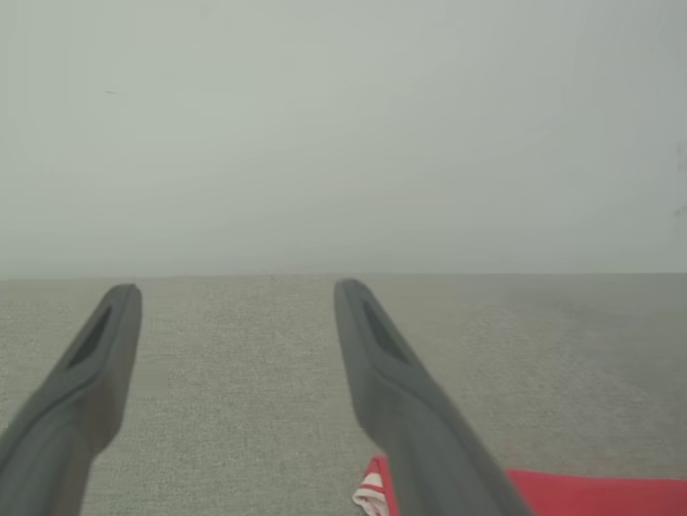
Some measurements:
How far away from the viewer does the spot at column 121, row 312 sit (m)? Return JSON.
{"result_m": 0.086}

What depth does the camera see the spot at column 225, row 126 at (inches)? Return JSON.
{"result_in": 24.1}

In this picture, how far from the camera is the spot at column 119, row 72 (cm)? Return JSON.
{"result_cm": 55.0}

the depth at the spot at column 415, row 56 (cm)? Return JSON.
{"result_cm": 63.4}

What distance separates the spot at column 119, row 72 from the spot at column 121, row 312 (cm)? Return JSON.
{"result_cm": 56.6}

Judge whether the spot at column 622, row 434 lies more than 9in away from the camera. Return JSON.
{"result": true}

